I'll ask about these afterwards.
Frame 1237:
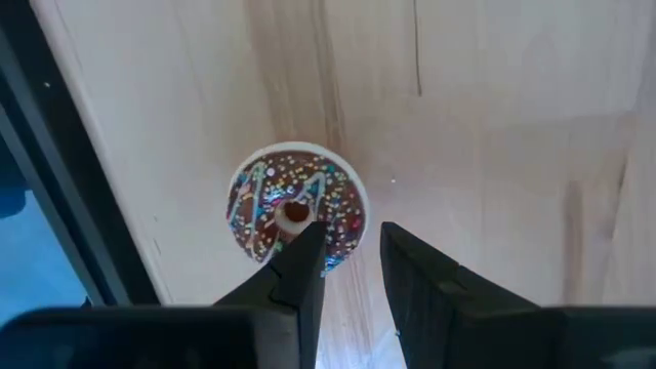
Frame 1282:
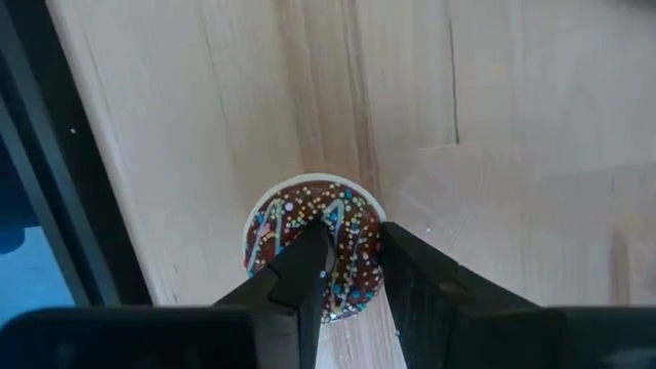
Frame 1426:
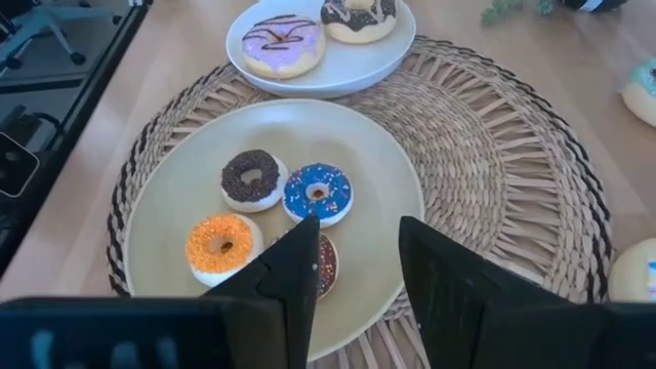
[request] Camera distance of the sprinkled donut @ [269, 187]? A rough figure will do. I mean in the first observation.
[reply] 0.10 m
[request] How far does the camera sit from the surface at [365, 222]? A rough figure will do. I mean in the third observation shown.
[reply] 0.23 m
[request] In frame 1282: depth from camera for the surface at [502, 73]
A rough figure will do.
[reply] 0.10 m
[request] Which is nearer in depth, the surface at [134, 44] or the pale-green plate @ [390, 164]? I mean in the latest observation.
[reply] the pale-green plate @ [390, 164]
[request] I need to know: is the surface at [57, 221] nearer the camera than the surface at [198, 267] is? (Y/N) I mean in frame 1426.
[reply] N
